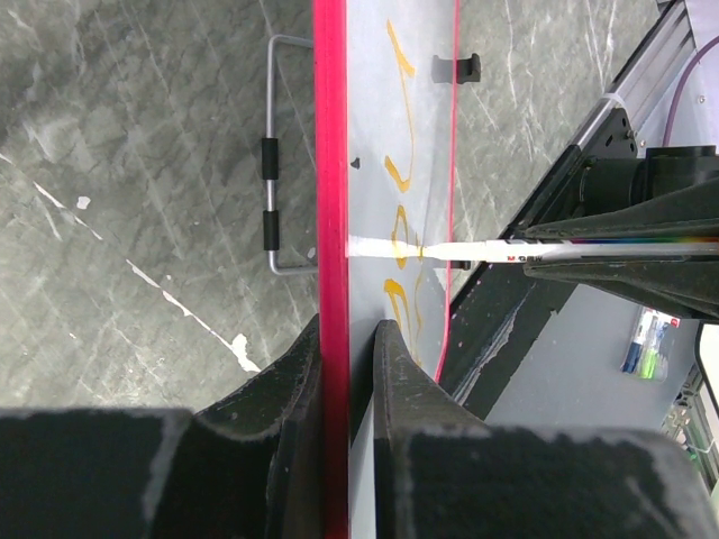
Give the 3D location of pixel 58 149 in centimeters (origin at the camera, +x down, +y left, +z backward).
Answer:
(-6.2, 15.5, -25.4)

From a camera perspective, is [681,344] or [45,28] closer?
[45,28]

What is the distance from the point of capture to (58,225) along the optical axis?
0.851ft

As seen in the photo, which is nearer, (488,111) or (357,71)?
(357,71)

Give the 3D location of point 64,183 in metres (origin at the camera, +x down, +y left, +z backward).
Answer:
(-0.045, 0.154, -0.258)

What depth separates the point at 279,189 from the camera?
1.063 feet

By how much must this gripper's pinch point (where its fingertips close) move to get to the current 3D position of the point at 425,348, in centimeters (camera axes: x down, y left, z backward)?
(2.0, -3.3, -8.7)

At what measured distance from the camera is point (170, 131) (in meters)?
0.282

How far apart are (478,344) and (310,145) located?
0.246 meters

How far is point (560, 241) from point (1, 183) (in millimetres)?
267

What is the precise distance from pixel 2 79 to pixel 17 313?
11.6 centimetres

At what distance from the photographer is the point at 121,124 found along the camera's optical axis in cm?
26.8

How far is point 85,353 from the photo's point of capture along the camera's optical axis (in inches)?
10.85

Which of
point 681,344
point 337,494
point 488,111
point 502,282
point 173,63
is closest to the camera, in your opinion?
point 337,494

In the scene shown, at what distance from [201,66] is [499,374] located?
37.5 cm

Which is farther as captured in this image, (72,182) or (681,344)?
(681,344)

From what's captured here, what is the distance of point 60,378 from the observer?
27.1 centimetres

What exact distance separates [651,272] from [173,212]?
24.9 centimetres

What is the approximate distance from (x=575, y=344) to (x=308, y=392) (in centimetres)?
53.6

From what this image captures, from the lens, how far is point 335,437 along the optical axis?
10.4 cm

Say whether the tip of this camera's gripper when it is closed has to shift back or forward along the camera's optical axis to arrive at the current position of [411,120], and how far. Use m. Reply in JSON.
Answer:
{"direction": "forward", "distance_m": 0.032}

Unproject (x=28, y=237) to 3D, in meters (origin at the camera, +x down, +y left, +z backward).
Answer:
(-0.016, 0.169, -0.253)

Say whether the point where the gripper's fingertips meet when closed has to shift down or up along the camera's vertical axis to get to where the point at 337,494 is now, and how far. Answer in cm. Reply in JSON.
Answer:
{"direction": "down", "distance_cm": 3.0}

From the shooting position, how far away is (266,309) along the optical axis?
0.333 meters

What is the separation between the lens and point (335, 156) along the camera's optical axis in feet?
0.328

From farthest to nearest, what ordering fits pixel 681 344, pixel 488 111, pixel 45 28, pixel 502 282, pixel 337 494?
pixel 681 344 > pixel 502 282 > pixel 488 111 > pixel 45 28 > pixel 337 494

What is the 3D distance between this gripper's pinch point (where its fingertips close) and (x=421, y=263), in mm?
75
